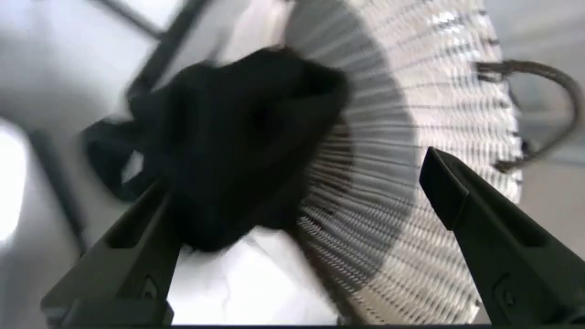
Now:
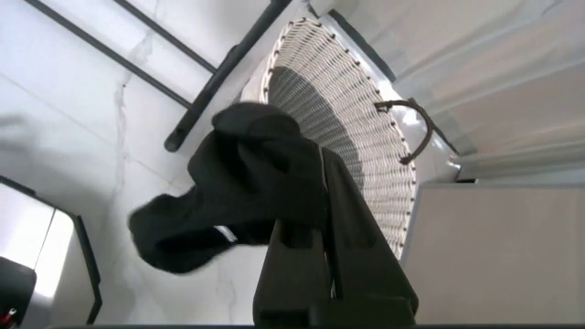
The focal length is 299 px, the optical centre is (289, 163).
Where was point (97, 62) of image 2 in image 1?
out of view
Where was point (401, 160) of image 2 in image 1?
[498, 164]
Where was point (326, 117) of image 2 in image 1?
[376, 72]
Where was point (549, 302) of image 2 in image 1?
out of view
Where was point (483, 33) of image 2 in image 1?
out of view
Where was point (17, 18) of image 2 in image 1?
out of view
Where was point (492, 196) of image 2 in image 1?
[566, 175]
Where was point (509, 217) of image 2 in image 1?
out of view
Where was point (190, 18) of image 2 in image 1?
out of view
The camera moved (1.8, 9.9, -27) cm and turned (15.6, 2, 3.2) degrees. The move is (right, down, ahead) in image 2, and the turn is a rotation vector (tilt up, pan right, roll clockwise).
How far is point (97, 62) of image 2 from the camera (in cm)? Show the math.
Same point in image 1: out of view, so can't triangulate
Estimated depth ≈ 74.9 cm
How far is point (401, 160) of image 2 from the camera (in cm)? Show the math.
Same point in image 1: (498, 164)
Lens distortion: small
Without the rotation = (498, 164) rotated by (-15.6, -2, -3.2) degrees = (491, 235)
Parallax in x = 491 - 401 = 90 px
Pixels from centre = 491 - 289 = 202 px
Depth = (focal length × move right - pixels from centre × move ahead) / parallax = (299 × 1.8 - 202 × (-27)) / 90 = (538.2 - (-5454)) / 90 = 5992.2 / 90 = 66.6 cm
